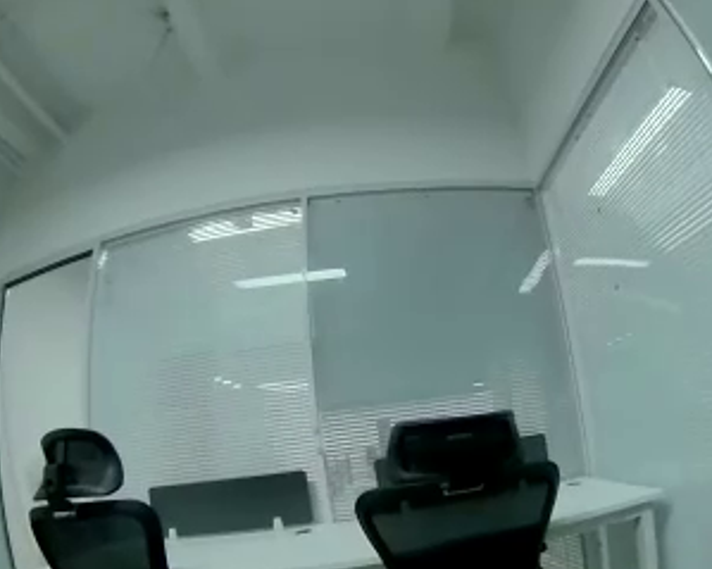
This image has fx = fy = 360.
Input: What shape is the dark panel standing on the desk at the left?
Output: A wide, low rectangle
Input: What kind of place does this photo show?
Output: It shows an office room with glass partition walls and office furniture.
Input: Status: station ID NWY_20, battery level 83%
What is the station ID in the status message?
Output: The station ID is NWY_20.
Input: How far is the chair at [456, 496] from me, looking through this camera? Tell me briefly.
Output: About 0.72 meters.
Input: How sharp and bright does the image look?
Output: The image is rather soft and dim, with a greenish-grey tint.
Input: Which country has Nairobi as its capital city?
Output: Nairobi is the capital city of Kenya.
